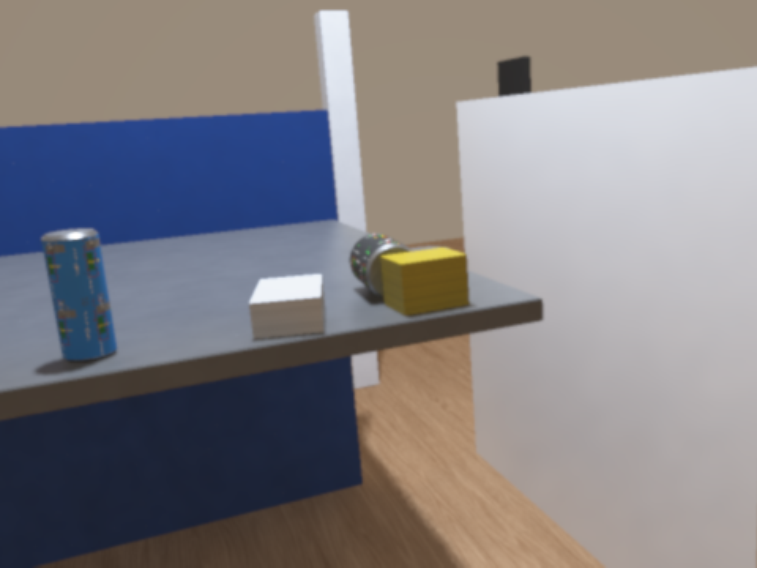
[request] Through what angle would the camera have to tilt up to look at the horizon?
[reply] Around 12°.
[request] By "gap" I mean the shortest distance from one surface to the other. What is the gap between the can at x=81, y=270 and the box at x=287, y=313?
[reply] Around 14.3 centimeters.
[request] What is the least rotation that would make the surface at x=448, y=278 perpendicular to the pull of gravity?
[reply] Around 90°.
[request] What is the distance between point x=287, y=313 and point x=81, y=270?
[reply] Around 21.1 centimeters.
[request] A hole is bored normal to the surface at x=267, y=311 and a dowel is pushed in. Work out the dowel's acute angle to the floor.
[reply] Around 0°.
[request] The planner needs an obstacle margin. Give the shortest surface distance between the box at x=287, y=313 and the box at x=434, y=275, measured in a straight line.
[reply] Around 7.5 centimeters.
